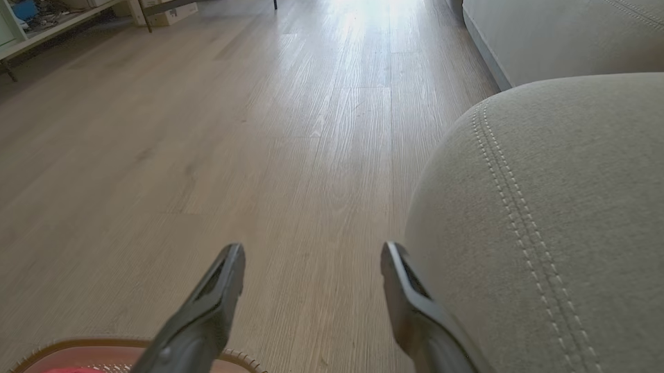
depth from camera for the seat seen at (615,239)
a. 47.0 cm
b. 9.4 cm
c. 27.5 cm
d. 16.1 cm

d. 16.1 cm

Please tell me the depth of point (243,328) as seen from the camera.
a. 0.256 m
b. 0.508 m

b. 0.508 m

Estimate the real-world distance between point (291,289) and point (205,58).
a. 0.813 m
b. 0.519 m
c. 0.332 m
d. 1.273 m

d. 1.273 m

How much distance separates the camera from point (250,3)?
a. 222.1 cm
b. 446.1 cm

a. 222.1 cm

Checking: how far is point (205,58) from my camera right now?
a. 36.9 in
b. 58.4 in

b. 58.4 in

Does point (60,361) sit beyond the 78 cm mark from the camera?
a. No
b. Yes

a. No

